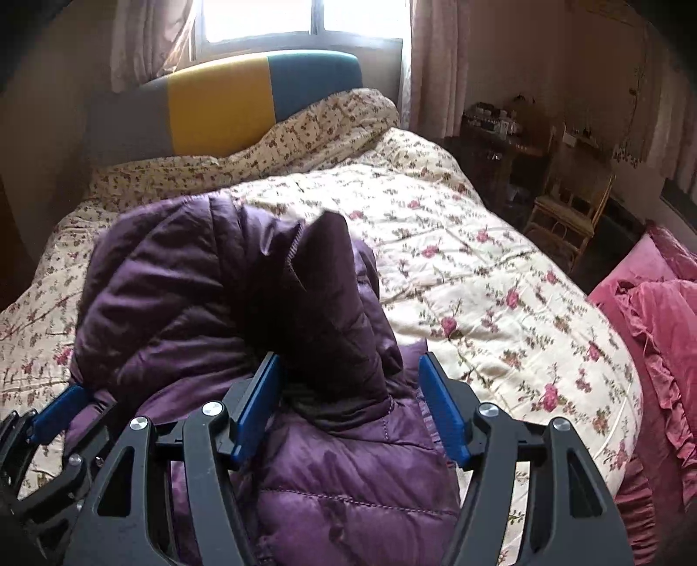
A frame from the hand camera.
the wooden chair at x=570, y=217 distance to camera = 88.1 cm
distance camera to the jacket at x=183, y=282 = 11.2 cm
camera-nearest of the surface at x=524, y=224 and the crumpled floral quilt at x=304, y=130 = the crumpled floral quilt at x=304, y=130
